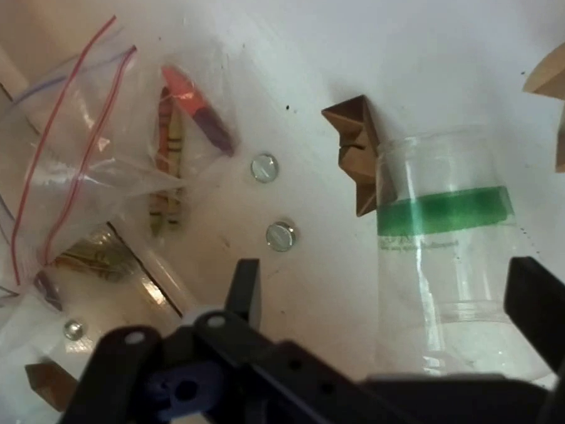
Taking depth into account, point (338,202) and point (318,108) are fifty-seven millimetres apart.
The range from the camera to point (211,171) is three hundred eight millimetres.
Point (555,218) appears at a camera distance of two hundred thirty-four millimetres.
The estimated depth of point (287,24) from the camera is two hundred sixty-one millimetres.
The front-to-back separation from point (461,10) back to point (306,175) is fifty-seven millimetres.
